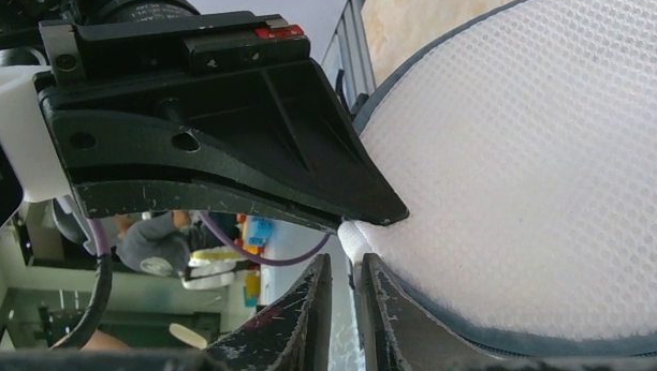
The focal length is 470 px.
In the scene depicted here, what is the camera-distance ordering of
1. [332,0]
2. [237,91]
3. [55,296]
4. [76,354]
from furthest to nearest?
[55,296] > [332,0] > [237,91] > [76,354]

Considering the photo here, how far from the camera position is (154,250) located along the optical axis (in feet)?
9.524

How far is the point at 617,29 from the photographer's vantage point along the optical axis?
0.166 meters

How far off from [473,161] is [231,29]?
10.7cm

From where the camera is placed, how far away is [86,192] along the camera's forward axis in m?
0.175

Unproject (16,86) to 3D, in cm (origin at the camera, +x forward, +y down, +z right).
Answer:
(16.5, -3.4, -10.6)

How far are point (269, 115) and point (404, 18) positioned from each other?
0.367 m

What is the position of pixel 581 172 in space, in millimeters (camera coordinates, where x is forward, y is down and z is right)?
(150, -5, 85)

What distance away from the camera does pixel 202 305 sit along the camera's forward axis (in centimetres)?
459.3

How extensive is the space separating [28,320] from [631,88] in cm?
578.9

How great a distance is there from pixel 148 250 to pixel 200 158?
2953 mm

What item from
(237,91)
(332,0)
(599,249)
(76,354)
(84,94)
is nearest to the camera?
(76,354)

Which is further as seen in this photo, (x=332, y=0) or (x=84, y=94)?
(x=332, y=0)

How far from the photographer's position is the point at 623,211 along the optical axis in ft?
0.453

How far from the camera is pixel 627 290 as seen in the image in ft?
0.417

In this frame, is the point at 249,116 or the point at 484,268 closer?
the point at 484,268

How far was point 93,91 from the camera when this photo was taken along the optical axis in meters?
0.160

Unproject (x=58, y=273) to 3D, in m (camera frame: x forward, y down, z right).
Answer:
(4.895, 0.910, -2.757)

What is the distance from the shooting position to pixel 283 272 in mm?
827

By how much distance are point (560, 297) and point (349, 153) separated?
9.1cm

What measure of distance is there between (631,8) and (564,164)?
0.227ft

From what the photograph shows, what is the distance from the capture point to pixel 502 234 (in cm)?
15.1
